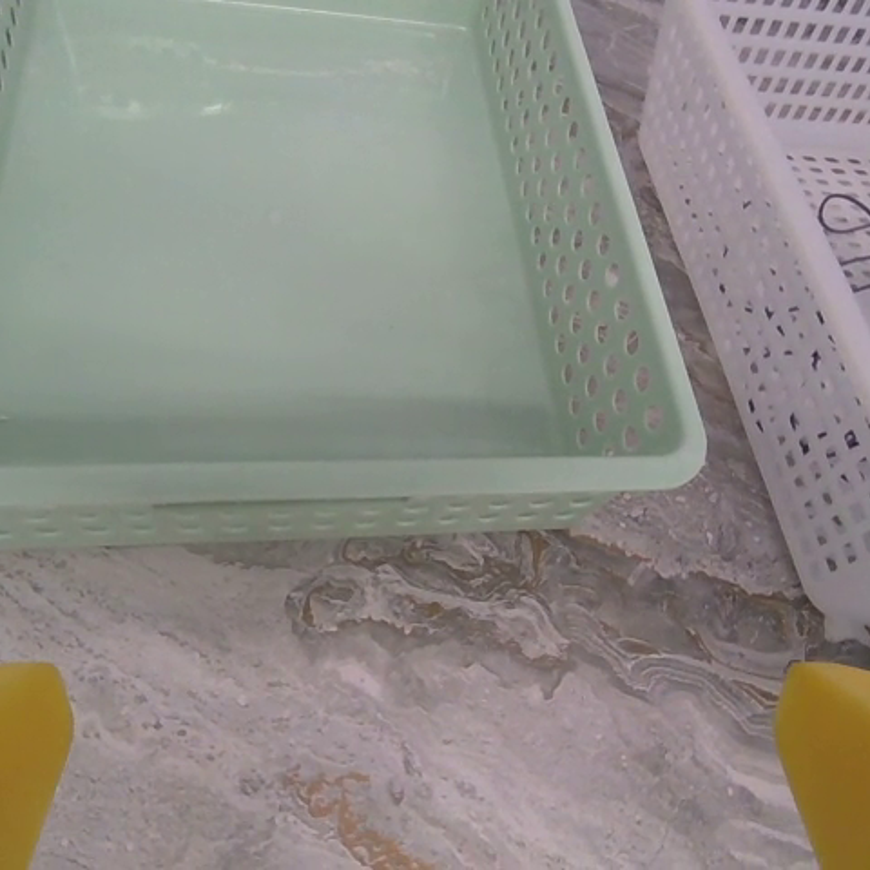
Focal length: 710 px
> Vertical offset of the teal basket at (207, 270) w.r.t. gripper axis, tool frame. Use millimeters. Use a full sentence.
The up/down offset of the teal basket at (207, 270) from the tool axis, in the tool frame, is 4 mm up.
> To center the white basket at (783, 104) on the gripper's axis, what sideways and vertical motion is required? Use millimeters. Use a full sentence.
Pointing the fingers straight at the white basket at (783, 104) calls for a shift of 211 mm right and 69 mm up.
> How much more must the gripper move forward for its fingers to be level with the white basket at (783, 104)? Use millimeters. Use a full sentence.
Along the tool axis, the white basket at (783, 104) sits beyond the tool tip by 386 mm.
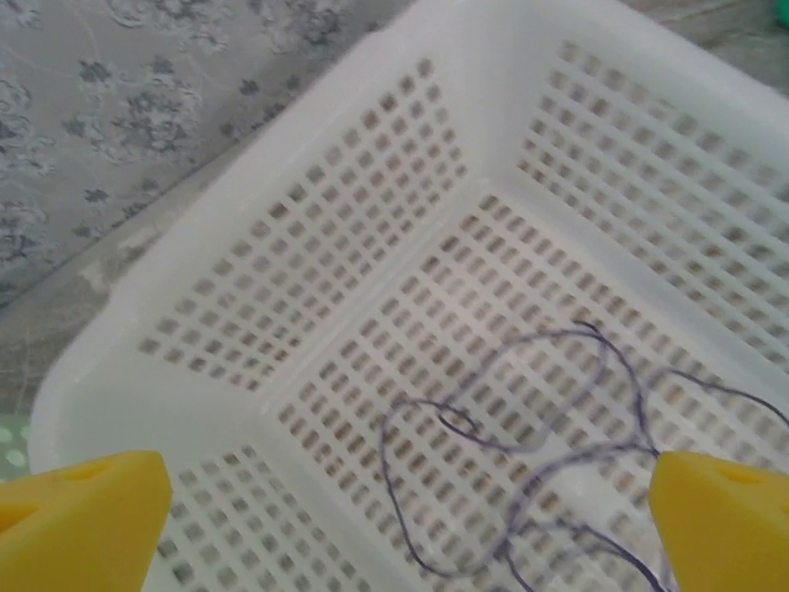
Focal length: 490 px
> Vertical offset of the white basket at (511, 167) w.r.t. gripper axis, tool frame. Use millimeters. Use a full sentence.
The up/down offset of the white basket at (511, 167) from the tool axis, in the tool frame, is 23 mm up.
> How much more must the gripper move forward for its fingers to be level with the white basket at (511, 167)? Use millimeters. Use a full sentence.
Along the tool axis, the white basket at (511, 167) sits beyond the tool tip by 193 mm.
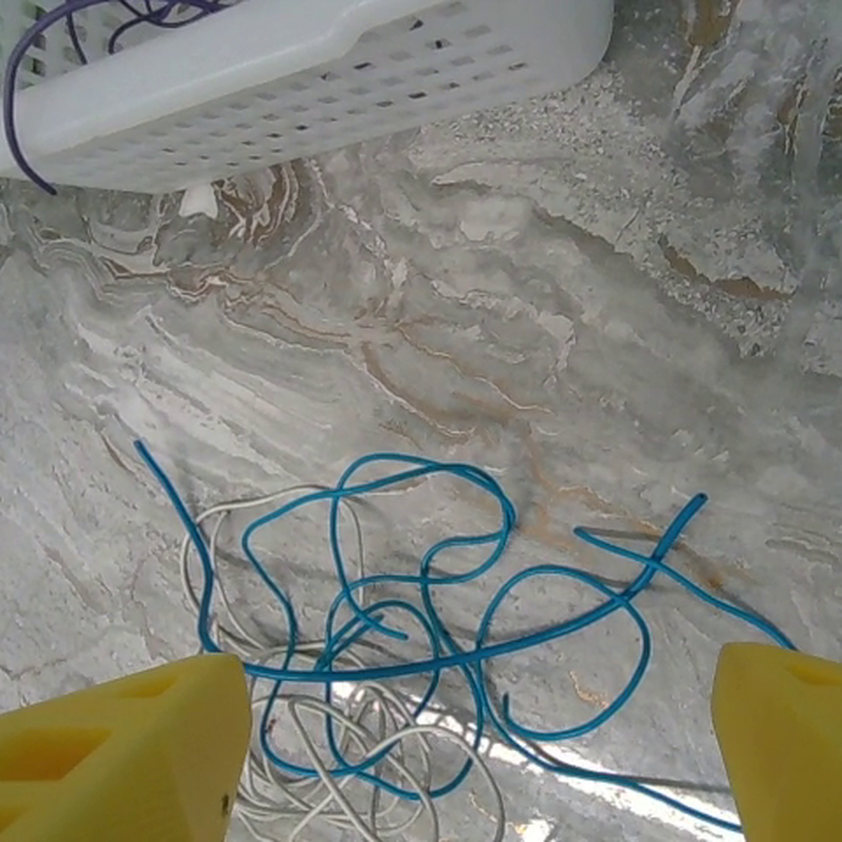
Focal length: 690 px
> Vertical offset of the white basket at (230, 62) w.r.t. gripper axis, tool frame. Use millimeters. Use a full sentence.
The up/down offset of the white basket at (230, 62) from the tool axis, in the tool frame, is 79 mm up.
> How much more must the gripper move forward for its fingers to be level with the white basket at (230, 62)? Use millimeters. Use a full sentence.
Along the tool axis, the white basket at (230, 62) sits beyond the tool tip by 78 mm.
